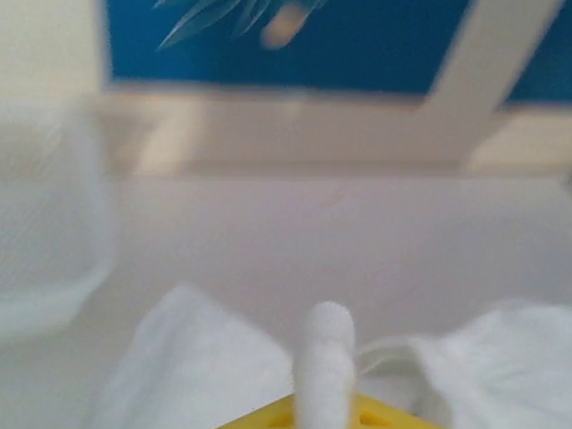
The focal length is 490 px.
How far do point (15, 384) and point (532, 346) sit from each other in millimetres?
546

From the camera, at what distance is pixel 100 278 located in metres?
0.422

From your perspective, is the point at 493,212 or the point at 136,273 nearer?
the point at 136,273

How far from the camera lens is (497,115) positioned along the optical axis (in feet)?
2.386

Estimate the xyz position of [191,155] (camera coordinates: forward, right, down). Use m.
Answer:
(0.655, -0.122, -0.077)

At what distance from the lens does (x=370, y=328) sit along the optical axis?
1.803ft

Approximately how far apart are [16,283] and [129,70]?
251mm

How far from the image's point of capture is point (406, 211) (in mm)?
700

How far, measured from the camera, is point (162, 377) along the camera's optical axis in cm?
46.5

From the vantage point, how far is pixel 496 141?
77.2 cm

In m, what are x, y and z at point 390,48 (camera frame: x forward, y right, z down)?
(0.602, 0.128, -0.204)

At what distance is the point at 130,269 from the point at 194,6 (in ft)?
0.936

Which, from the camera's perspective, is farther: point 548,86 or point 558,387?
point 548,86

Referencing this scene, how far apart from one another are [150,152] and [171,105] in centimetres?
7.7

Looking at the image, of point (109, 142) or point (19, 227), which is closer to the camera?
point (19, 227)

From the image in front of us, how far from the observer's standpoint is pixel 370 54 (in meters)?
0.602

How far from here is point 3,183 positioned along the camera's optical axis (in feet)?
1.892
